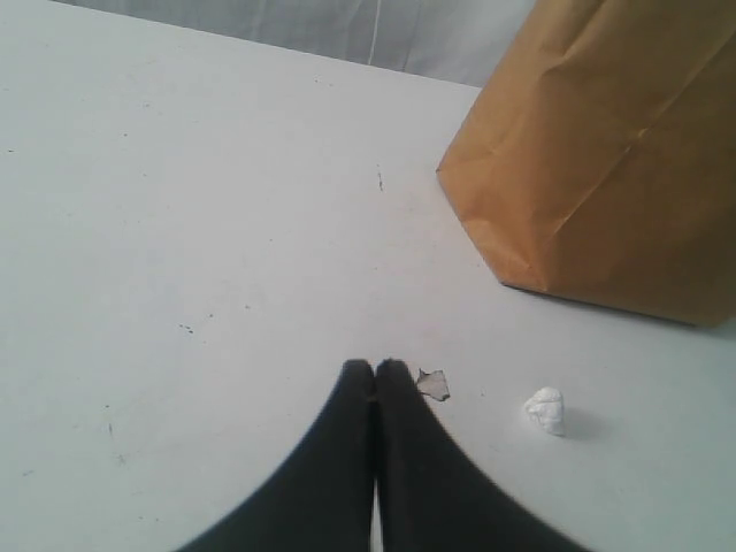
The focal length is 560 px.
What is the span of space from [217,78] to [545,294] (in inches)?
14.75

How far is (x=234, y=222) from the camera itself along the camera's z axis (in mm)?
397

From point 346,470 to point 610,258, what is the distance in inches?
13.63

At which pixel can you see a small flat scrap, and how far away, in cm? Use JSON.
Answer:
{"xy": [432, 384], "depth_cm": 32.1}

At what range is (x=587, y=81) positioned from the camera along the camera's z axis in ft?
1.147

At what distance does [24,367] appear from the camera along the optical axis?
0.274 m

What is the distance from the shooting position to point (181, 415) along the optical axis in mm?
272

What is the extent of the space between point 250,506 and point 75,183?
380mm

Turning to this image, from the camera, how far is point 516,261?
0.402 metres

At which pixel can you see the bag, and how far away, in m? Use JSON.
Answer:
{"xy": [610, 148], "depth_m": 0.351}

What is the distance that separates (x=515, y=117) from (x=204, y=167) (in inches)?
9.28

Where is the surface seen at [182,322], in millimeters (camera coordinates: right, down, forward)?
(-103, 40, 316)

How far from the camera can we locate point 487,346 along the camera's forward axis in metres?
0.356

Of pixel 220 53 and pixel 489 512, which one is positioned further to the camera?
pixel 220 53

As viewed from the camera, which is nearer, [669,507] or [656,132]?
[669,507]

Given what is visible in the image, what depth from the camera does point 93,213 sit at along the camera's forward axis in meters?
0.372

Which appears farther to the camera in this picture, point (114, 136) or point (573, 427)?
point (114, 136)

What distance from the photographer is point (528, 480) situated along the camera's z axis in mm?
288

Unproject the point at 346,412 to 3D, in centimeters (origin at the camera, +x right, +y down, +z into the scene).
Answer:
(-0.3, 2.6, 9.2)
